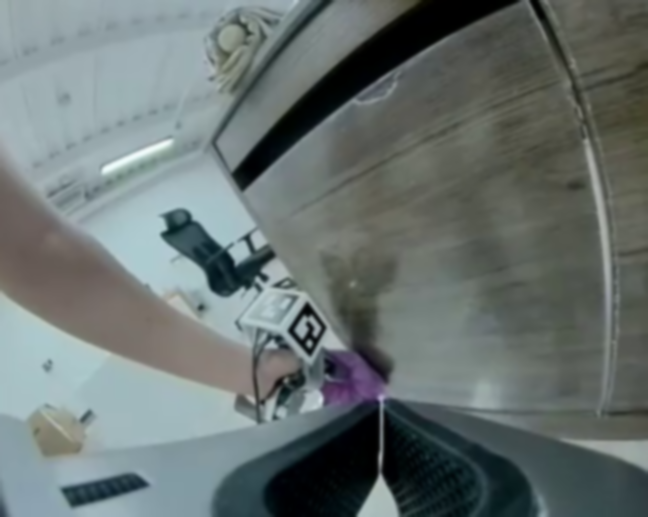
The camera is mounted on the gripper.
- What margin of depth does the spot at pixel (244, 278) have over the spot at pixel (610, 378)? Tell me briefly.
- My estimate is 190.0 cm.
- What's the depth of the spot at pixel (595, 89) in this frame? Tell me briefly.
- Its depth is about 9.1 cm.
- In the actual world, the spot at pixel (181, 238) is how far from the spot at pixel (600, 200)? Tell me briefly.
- Estimated: 233.2 cm.
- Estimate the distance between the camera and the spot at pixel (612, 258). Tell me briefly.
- I'd say 12.6 cm.
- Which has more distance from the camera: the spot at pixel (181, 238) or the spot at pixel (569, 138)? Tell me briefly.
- The spot at pixel (181, 238), it's more distant.
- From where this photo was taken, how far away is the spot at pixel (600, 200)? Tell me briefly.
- The spot at pixel (600, 200) sits about 11.8 cm away.
